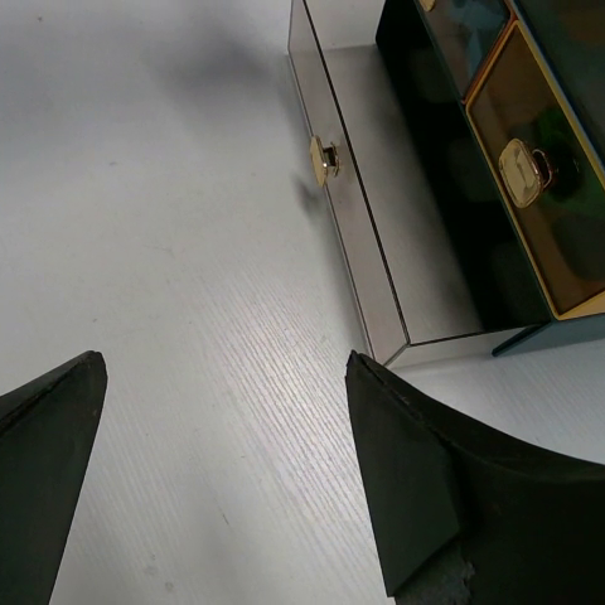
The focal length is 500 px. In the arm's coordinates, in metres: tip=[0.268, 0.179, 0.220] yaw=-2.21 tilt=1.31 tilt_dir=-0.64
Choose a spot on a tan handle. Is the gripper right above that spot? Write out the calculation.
Tan handle: at (325, 160)
Going straight down, the gripper lands at: (227, 457)
Offset right in the picture: about 0.069 m
Offset up in the picture: about 0.211 m
Picture right, in the arm's axes = (cos(yaw), sin(yaw)) = (cos(-2.21), sin(-2.21)) = (-0.597, -0.803)
Picture up, in the arm's axes = (-sin(yaw), cos(yaw)) = (0.803, -0.597)
Move = offset right * picture right + offset up * picture up = 0.069 * (-0.597, -0.803) + 0.211 * (0.803, -0.597) = (0.128, -0.181) m
New position = tip + move = (0.268, 0.179) + (0.128, -0.181) = (0.396, -0.002) m
Length of the move = sqrt(0.128^2 + (-0.181)^2) = 0.222 m
Lined up (within 0.02 m)? 0.222 >= 0.02, so no
